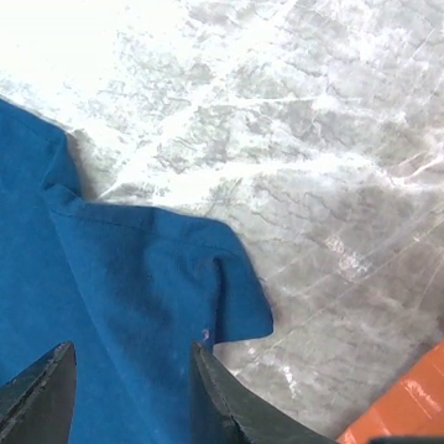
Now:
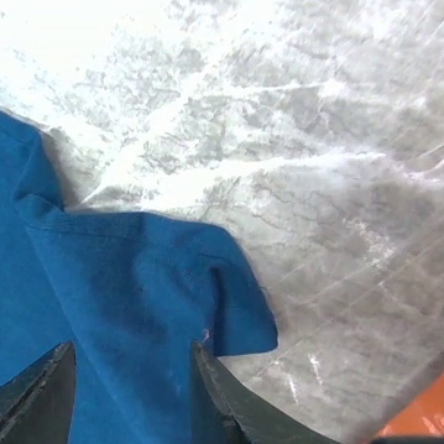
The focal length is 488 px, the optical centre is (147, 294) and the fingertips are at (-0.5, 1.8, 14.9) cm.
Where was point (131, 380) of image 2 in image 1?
[139, 360]
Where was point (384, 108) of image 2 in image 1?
[369, 121]
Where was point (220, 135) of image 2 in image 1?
[225, 140]
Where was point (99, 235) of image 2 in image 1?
[116, 224]
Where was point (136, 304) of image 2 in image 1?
[146, 290]
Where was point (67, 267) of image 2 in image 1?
[86, 251]
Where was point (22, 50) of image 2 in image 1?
[54, 61]
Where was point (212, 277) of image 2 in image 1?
[215, 266]
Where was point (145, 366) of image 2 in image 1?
[152, 347]
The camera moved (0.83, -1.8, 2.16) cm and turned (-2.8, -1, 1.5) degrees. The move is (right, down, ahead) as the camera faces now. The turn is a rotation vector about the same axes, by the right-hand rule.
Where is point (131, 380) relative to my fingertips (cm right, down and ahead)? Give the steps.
Match in image 1: (139, 360)
Lens distortion: small
Without the rotation = (139, 360) rotated by (2.8, 1, -1.5) degrees = (149, 336)
Shift in y = 336 - 380 = -44 px
Pixels from centre = 336 - 294 = 42 px
Depth = (focal length * move down - pixels from centre * move ahead) / shift = (488 * (-1.8) - 42 * 2.16) / (-44) = (-878.4 - 90.72) / (-44) = -969.12 / (-44) = 22.0 cm
Right of the camera = (x - centre x) * depth / focal length = (131 - 147) * 22.0 / 488 = -0.7 cm
Down from the camera = (y - centre y) * depth / focal length = (380 - 294) * 22.0 / 488 = 3.9 cm
Offset = (right, down, depth) - fingertips = (-0.7, 3.9, 22.0) - (-0.5, 1.8, 14.9) = (-0.2, 2.1, 7.1) cm
Between the fingers? no
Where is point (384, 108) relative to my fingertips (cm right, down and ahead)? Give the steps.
Match in image 1: (369, 121)
Lens distortion: small
Without the rotation = (369, 121) rotated by (2.8, 1, -1.5) degrees = (379, 86)
Shift in y = 86 - 108 = -22 px
Pixels from centre = 86 - 294 = -208 px
Depth = (focal length * move down - pixels from centre * move ahead) / shift = (488 * (-1.8) - (-208) * 2.16) / (-22) = (-878.4 - (-449.28)) / (-22) = -429.12 / (-22) = 19.5 cm
Right of the camera = (x - centre x) * depth / focal length = (384 - 147) * 19.5 / 488 = 9.5 cm
Down from the camera = (y - centre y) * depth / focal length = (108 - 294) * 19.5 / 488 = -7.4 cm
Offset = (right, down, depth) - fingertips = (9.5, -7.4, 19.5) - (-0.5, 1.8, 14.9) = (10.0, -9.2, 4.6) cm
Between the fingers? no
